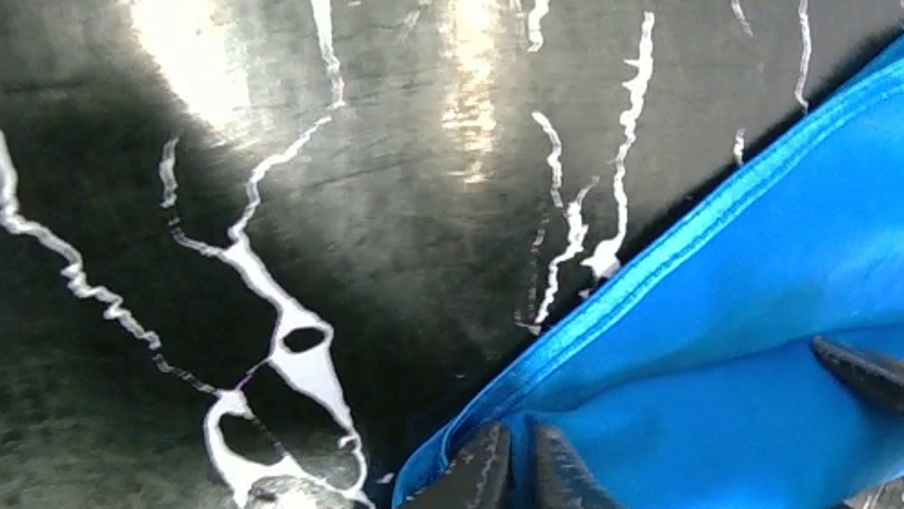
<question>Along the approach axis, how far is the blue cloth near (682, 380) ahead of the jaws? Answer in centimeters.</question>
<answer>2.3 cm</answer>
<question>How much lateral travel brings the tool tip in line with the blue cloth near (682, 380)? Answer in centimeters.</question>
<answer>right: 3.9 cm</answer>
